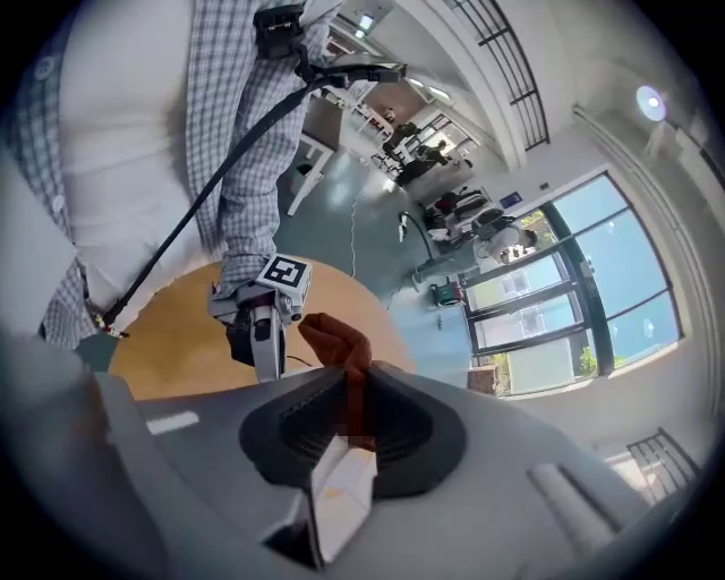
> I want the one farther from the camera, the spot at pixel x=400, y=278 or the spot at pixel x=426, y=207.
The spot at pixel x=426, y=207 sits farther back.
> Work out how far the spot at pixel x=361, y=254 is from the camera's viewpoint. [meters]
Depth: 1.90 m.
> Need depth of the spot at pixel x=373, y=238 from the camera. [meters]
Its depth is about 2.15 m.
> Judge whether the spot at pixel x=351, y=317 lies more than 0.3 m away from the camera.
Yes
